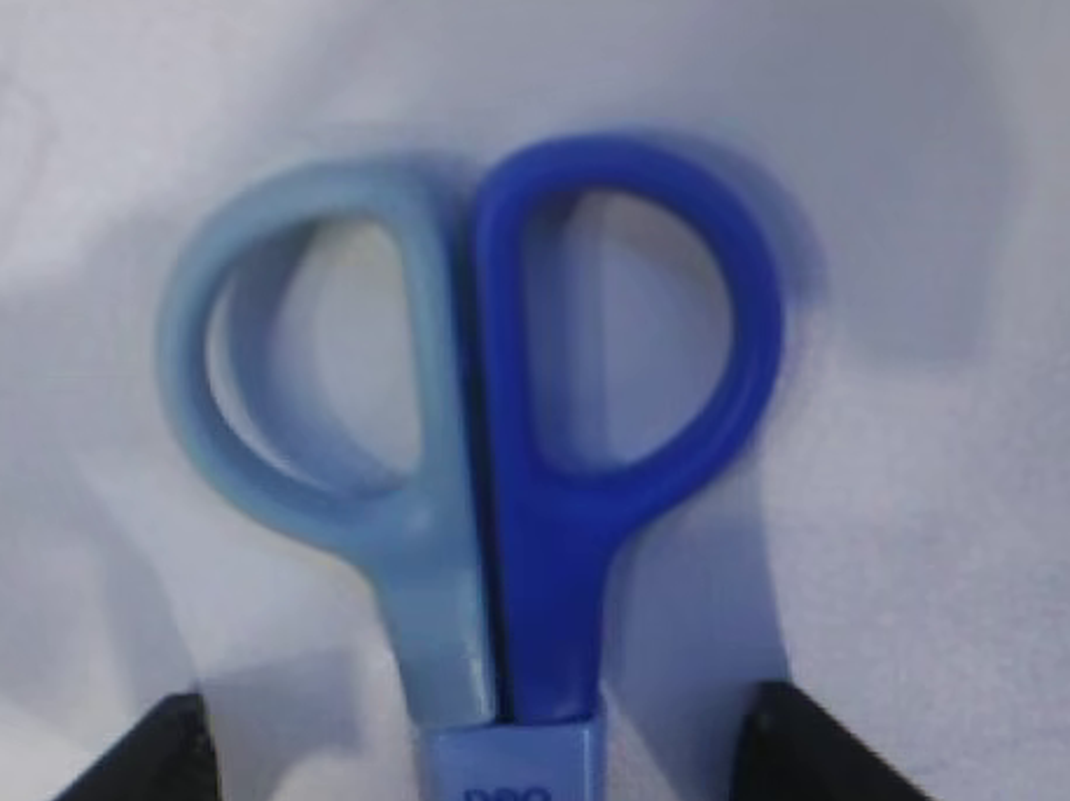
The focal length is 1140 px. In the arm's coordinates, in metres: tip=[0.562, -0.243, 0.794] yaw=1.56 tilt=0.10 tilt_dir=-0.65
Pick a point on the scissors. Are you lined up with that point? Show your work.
Scissors: at (484, 556)
Going straight down, the gripper lands at: (470, 723)
Gap right in the picture ~ 0.002 m
Gap up in the picture ~ 0.023 m
Picture right, in the arm's axes = (cos(yaw), sin(yaw)) = (cos(1.56), sin(1.56)) = (0.011, 1.000)
Picture up, in the arm's axes = (-sin(yaw), cos(yaw)) = (-1.000, 0.011)
Move = gap right * picture right + gap up * picture up = 0.002 * (0.011, 1.000) + 0.023 * (-1.000, 0.011) = (-0.023, 0.002) m
Goal = tip + move = (0.562, -0.243) + (-0.023, 0.002) = (0.539, -0.241) m
Distance to move = sqrt((-0.023)**2 + 0.002**2) = 0.023 m
Lined up (within 0.02 m)? 0.023 >= 0.02, so no
